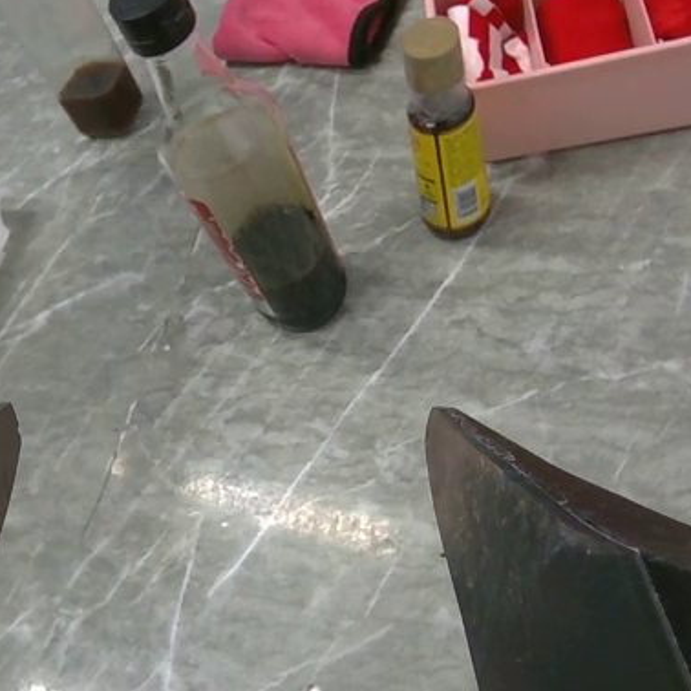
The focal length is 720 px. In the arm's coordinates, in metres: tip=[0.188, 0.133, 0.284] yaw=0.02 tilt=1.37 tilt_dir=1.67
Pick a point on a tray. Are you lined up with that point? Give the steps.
Tray: at (540, 116)
Where the gripper would land if it went straight down: (420, 603)
Offset right in the image ≈ 0.109 m
Offset up in the image ≈ 0.276 m
Image right, in the arm's axes = (cos(yaw), sin(yaw)) = (cos(0.02), sin(0.02)) = (1.000, 0.020)
Image up, in the arm's axes = (-sin(yaw), cos(yaw)) = (-0.020, 1.000)
Move = offset right * image right + offset up * image up = 0.109 * (1.000, 0.020) + 0.276 * (-0.020, 1.000) = (0.103, 0.278) m
Target = tip + move = (0.188, 0.133) + (0.103, 0.278) = (0.291, 0.411) m
Length of the move = sqrt(0.103^2 + 0.278^2) = 0.296 m
Lined up (within 0.02 m)? 0.296 >= 0.02, so no
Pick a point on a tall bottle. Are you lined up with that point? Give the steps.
Tall bottle: at (225, 152)
Where the gripper would land if it went straight down: (420, 603)
Offset right in the image ≈ -0.047 m
Offset up in the image ≈ 0.183 m
Image right, in the arm's axes = (cos(yaw), sin(yaw)) = (cos(0.02), sin(0.02)) = (1.000, 0.020)
Image up, in the arm's axes = (-sin(yaw), cos(yaw)) = (-0.020, 1.000)
Move = offset right * image right + offset up * image up = -0.047 * (1.000, 0.020) + 0.183 * (-0.020, 1.000) = (-0.051, 0.182) m
Target = tip + move = (0.188, 0.133) + (-0.051, 0.182) = (0.137, 0.315) m
Length of the move = sqrt((-0.051)^2 + 0.182^2) = 0.189 m
Lined up (within 0.02 m)? 0.189 >= 0.02, so no
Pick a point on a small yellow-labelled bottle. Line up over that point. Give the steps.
Small yellow-labelled bottle: at (441, 110)
Where the gripper would land if it went straight down: (420, 603)
Offset right in the image ≈ 0.052 m
Offset up in the image ≈ 0.234 m
Image right, in the arm's axes = (cos(yaw), sin(yaw)) = (cos(0.02), sin(0.02)) = (1.000, 0.020)
Image up, in the arm's axes = (-sin(yaw), cos(yaw)) = (-0.020, 1.000)
Move = offset right * image right + offset up * image up = 0.052 * (1.000, 0.020) + 0.234 * (-0.020, 1.000) = (0.047, 0.235) m
Target = tip + move = (0.188, 0.133) + (0.047, 0.235) = (0.235, 0.368) m
Length of the move = sqrt(0.047^2 + 0.235^2) = 0.240 m
Lined up before moving (within 0.02 m)? 0.240 >= 0.02, so no
